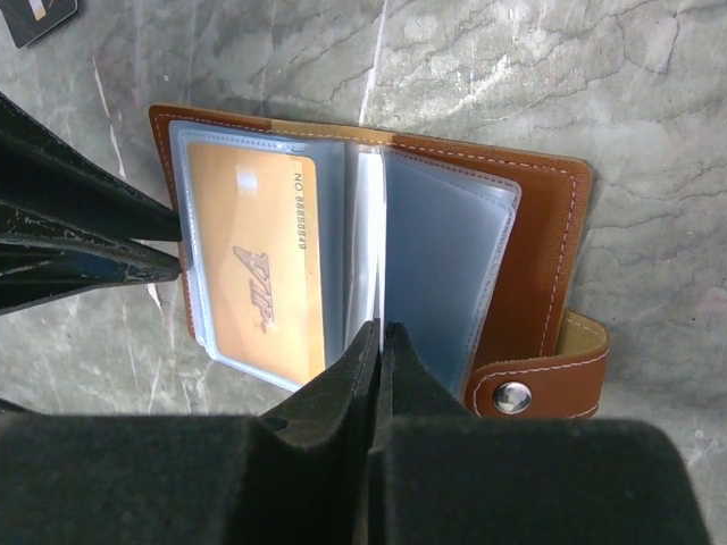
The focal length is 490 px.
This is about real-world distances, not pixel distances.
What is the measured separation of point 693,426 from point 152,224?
19.3cm

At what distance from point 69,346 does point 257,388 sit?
158mm

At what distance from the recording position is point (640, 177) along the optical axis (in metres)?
0.117

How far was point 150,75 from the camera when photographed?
0.654 ft

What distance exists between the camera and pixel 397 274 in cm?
15.6

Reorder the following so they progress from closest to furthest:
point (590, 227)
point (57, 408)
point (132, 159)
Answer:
point (590, 227) → point (132, 159) → point (57, 408)

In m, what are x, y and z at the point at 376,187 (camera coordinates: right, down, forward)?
(0.004, -0.026, 0.152)

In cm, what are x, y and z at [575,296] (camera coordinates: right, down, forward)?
(6.0, 0.7, 13.5)

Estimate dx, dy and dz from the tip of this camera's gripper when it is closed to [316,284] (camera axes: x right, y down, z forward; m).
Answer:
(-0.022, -0.014, 0.014)

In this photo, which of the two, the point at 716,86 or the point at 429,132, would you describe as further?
the point at 429,132

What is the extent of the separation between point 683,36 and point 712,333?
0.072 m

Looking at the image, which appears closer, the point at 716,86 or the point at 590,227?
the point at 716,86

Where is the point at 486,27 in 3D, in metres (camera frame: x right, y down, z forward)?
(0.032, -0.064, 0.126)

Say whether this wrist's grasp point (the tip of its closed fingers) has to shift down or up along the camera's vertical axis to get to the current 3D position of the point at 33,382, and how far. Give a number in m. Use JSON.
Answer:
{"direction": "down", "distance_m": 0.060}

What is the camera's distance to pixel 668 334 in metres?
0.124

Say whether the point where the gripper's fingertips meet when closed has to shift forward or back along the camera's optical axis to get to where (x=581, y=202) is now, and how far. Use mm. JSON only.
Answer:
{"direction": "back", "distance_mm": 25}

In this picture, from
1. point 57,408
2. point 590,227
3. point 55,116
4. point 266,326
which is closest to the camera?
point 590,227

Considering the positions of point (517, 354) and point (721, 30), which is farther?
point (517, 354)

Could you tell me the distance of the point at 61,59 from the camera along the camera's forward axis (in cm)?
22.6

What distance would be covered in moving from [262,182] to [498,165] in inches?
2.92

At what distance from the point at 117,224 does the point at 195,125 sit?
0.171 feet

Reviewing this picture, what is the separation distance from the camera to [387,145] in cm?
15.1

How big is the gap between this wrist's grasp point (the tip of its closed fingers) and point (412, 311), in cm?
1.2

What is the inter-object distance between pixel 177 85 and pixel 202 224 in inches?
2.20

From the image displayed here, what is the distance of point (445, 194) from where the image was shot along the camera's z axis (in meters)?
0.142

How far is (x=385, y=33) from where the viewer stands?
141 mm

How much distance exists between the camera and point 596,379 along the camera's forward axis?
125 millimetres
